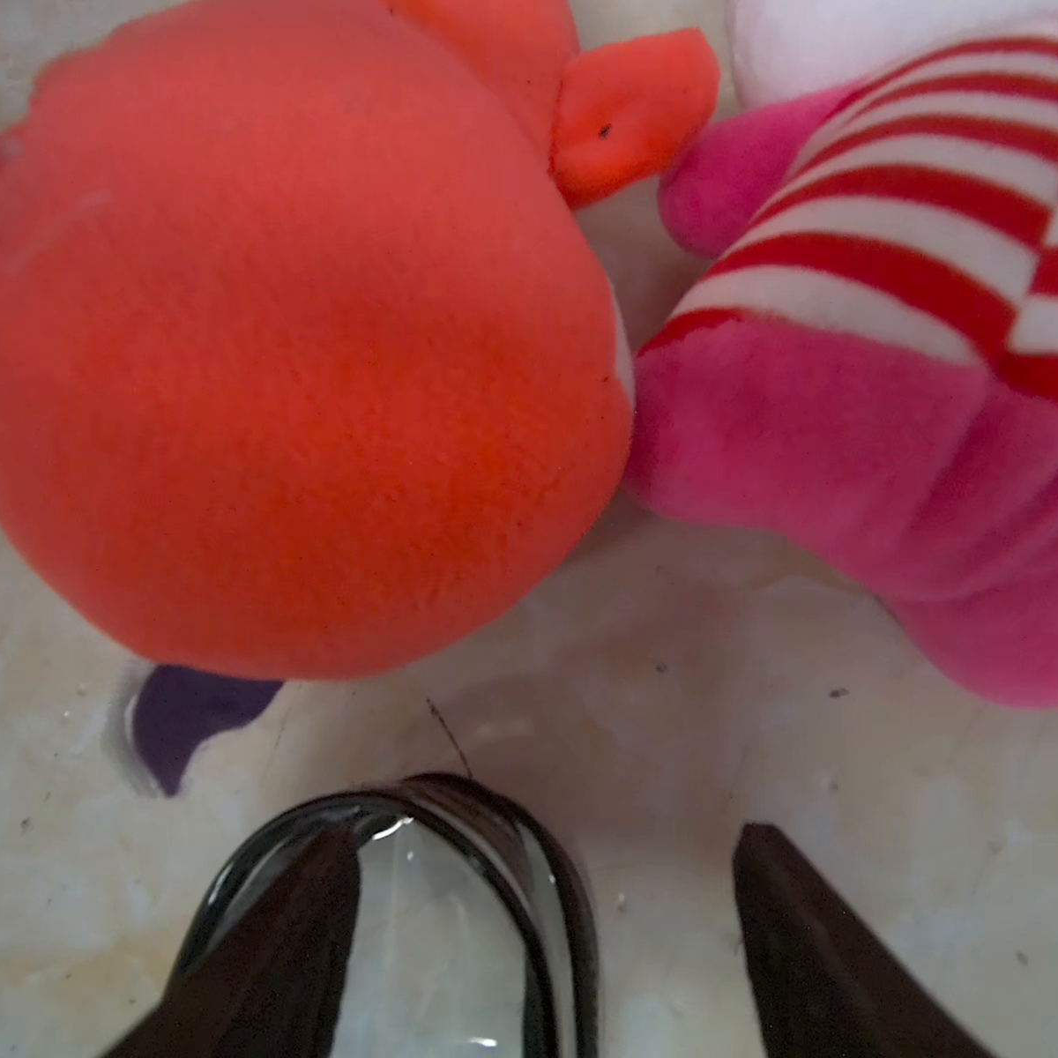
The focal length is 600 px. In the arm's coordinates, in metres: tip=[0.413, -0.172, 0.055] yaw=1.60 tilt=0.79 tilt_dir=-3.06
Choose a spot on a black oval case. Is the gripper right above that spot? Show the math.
Black oval case: at (467, 916)
Going straight down, the gripper lands at: (553, 821)
Error right in the picture ~ -0.020 m
Error up in the picture ~ -0.018 m
Picture right, in the arm's axes = (cos(yaw), sin(yaw)) = (cos(1.60), sin(1.60)) = (-0.029, 1.000)
Picture up, in the arm's axes = (-sin(yaw), cos(yaw)) = (-1.000, -0.029)
Move = error right * picture right + error up * picture up = -0.020 * (-0.029, 1.000) + (-0.018) * (-1.000, -0.029) = (0.019, -0.019) m
New position = tip + move = (0.413, -0.172) + (0.019, -0.019) = (0.432, -0.191) m
Distance to move = sqrt(0.019**2 + (-0.019)**2) = 0.027 m
Lined up (within 0.02 m)? 0.027 >= 0.02, so no
